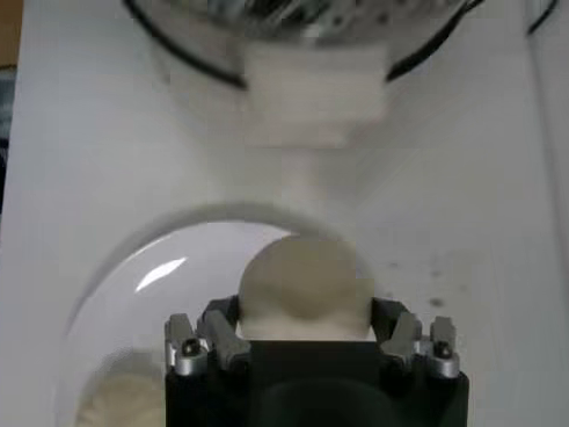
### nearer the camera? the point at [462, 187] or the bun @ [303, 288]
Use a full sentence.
Of the two, the point at [462, 187] and the bun @ [303, 288], the one nearest the camera is the bun @ [303, 288].

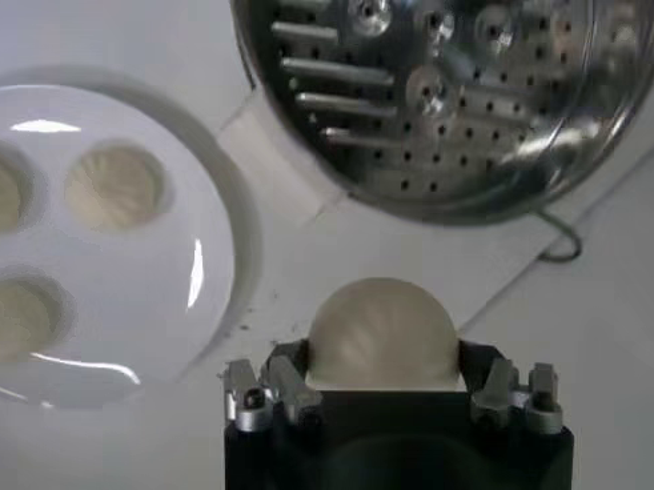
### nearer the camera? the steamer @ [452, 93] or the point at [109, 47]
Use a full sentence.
Of the two, the steamer @ [452, 93] and the point at [109, 47], the one nearest the camera is the steamer @ [452, 93].

